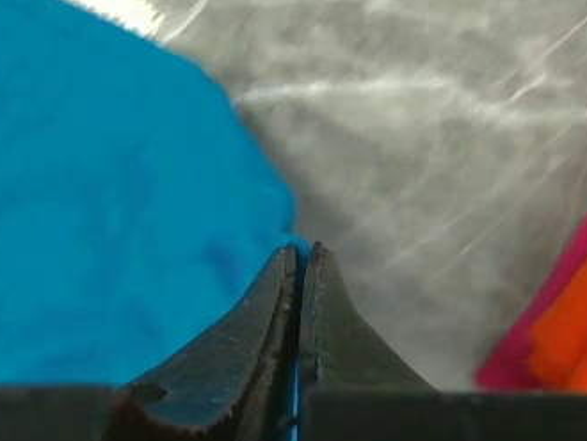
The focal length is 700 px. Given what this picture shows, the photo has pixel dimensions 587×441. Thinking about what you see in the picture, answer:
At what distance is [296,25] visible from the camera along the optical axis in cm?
22.6

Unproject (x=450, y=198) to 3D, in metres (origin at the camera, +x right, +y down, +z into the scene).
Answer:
(0.053, -0.008, 0.235)

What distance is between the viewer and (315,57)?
22.8 centimetres

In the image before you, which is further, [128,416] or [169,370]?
[169,370]

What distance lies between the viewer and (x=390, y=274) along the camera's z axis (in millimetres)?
238

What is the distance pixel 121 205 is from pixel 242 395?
0.518ft

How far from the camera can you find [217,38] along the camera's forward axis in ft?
0.740

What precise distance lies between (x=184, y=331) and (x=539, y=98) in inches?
5.55

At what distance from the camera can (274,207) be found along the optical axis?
0.741ft

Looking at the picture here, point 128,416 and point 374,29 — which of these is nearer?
point 128,416

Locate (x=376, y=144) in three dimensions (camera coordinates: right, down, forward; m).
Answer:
(0.028, -0.025, 0.232)

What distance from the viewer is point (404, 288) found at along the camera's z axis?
0.239 metres

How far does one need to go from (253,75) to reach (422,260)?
8.4 cm

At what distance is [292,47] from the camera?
22.7cm

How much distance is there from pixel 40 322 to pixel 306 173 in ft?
0.323

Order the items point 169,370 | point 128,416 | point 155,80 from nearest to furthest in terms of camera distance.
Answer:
point 128,416
point 169,370
point 155,80

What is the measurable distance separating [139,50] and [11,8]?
0.136 feet

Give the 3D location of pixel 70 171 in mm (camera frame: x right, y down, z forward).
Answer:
(-70, -16, 223)

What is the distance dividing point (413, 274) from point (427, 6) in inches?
3.55

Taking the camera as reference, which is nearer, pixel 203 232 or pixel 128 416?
pixel 128 416

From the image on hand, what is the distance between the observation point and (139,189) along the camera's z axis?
224 mm

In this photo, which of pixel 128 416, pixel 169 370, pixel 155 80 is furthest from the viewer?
pixel 155 80

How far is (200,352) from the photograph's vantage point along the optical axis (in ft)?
0.300
